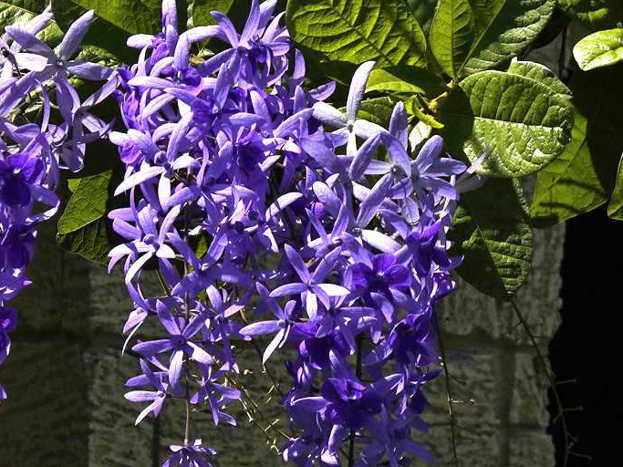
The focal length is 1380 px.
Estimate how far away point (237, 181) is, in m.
0.860
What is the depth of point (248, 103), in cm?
87.2
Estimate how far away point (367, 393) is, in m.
0.831
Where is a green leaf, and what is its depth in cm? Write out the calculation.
Location: (506, 122)
Opposite edges: (440, 112), (569, 132)
Size in the image = sqrt((569 - 440)^2 + (132 - 112)^2) = 131 px
Real size: about 8.5 cm
Distance = focal length * real size / size in the image = 1380 * 8.5 / 131 = 89.5 cm
